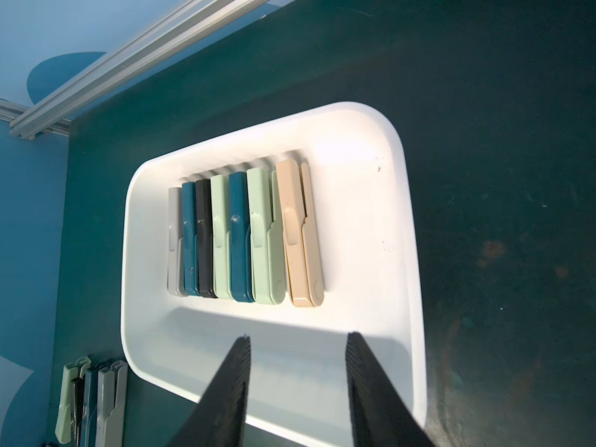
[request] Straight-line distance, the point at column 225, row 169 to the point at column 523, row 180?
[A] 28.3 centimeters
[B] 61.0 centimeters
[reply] A
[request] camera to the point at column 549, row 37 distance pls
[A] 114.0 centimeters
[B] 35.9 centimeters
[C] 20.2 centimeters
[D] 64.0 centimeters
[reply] C
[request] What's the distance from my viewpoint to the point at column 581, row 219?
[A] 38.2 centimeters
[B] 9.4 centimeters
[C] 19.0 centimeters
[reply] C
